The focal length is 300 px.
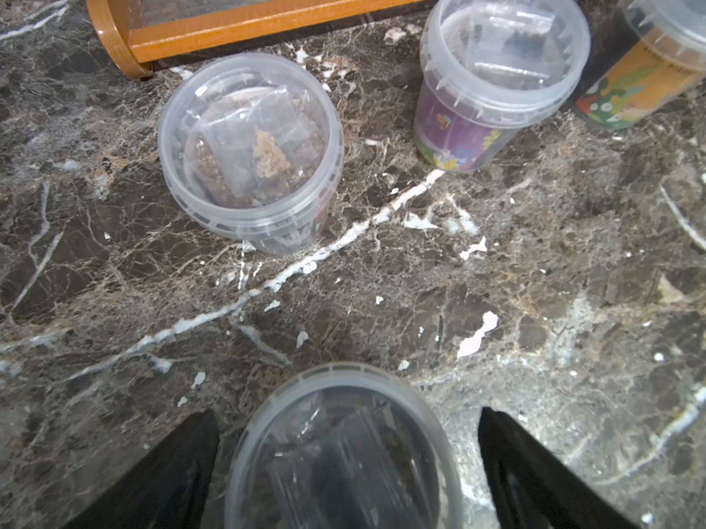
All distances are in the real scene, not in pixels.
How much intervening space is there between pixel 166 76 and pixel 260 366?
186 mm

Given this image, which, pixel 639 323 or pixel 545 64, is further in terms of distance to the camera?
pixel 639 323

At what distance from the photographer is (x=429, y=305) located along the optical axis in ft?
0.533

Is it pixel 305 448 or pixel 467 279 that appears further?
pixel 467 279

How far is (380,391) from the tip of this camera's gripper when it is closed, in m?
0.014

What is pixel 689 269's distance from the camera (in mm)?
172

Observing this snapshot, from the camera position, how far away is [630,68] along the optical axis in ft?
0.508

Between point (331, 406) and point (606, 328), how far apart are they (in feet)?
0.519

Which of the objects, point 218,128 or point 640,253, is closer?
point 218,128

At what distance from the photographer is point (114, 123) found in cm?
18.1

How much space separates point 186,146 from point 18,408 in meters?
0.153

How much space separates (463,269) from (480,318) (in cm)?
2.6

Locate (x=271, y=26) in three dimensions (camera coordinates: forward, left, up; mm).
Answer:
(180, 51, 139)

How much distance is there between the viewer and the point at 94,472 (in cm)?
14.0

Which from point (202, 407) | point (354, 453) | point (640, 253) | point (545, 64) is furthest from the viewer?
point (640, 253)

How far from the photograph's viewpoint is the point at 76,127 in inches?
7.07

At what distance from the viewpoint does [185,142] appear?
108mm

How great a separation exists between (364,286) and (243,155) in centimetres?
8.7

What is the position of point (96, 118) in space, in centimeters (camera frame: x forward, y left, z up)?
(18.1, 16.2, 8.6)

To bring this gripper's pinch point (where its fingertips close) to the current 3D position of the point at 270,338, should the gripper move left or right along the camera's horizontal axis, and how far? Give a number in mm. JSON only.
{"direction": "left", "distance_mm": 42}

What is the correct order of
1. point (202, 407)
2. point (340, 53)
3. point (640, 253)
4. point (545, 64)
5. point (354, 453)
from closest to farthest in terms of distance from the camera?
point (354, 453) → point (545, 64) → point (202, 407) → point (640, 253) → point (340, 53)

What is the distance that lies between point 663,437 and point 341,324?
0.169 meters

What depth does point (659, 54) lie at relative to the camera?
0.141 metres

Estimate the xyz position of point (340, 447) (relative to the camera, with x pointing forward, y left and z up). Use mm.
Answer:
(95, 4, -54)

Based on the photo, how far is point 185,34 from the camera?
0.564ft

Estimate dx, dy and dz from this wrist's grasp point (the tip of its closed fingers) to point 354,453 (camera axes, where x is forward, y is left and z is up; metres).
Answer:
(-0.002, -0.002, -0.007)

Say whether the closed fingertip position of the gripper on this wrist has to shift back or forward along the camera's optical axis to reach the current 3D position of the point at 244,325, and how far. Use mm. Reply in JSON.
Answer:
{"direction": "forward", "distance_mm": 60}
